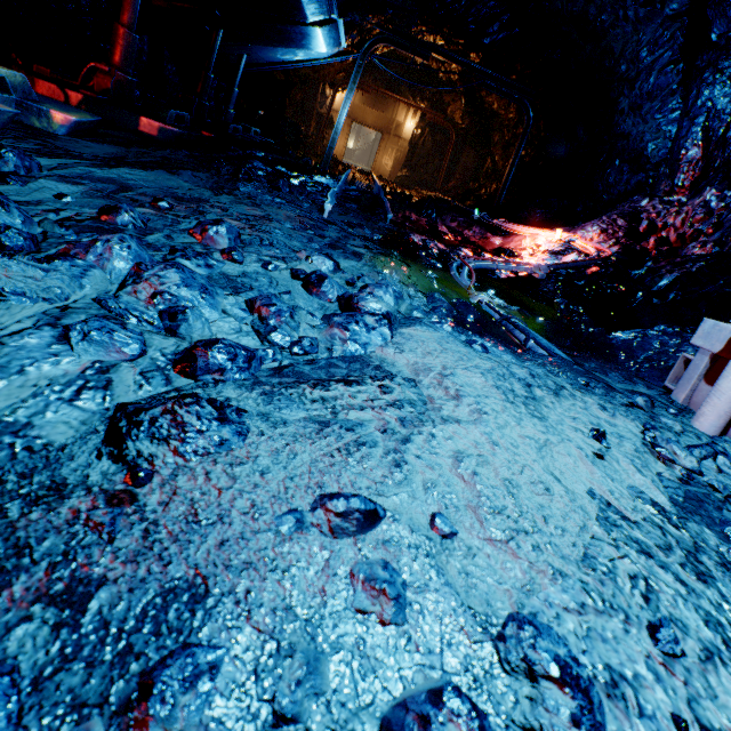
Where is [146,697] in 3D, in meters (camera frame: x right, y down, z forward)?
(-0.23, 0.35, 0.39)

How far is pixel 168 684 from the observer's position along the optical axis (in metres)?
0.40

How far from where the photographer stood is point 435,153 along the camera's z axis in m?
20.4

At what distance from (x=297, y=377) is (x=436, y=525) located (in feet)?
2.11

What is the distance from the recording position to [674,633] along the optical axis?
0.68 meters

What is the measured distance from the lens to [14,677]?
40cm

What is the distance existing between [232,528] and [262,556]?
0.08 m

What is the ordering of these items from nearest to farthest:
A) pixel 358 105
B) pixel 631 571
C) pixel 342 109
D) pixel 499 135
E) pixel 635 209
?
pixel 631 571
pixel 635 209
pixel 342 109
pixel 499 135
pixel 358 105

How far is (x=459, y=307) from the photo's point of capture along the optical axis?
9.25 ft

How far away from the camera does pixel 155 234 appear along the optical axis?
1.79m

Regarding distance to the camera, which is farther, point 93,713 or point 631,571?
point 631,571

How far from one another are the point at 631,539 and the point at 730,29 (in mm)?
7798

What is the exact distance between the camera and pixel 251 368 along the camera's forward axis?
1.15 m

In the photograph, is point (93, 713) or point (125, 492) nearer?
point (93, 713)

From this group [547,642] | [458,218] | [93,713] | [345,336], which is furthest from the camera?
[458,218]

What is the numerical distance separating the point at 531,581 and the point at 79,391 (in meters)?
1.04

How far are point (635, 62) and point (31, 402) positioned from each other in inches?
372

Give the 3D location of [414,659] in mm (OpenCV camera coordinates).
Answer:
(71, 429, 534)

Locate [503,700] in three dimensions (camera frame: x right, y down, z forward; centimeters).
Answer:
(20, 48, 52)

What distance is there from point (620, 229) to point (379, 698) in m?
7.49

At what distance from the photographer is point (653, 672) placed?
2.08 feet

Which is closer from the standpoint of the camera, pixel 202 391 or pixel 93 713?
pixel 93 713

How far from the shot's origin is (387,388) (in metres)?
1.25
